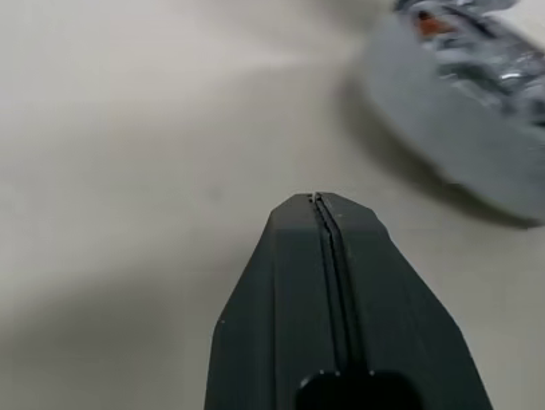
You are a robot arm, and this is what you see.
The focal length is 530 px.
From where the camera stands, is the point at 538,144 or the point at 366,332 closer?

the point at 366,332

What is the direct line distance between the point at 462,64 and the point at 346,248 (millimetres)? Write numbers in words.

one hundred nine millimetres

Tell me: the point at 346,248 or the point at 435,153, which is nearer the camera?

the point at 346,248

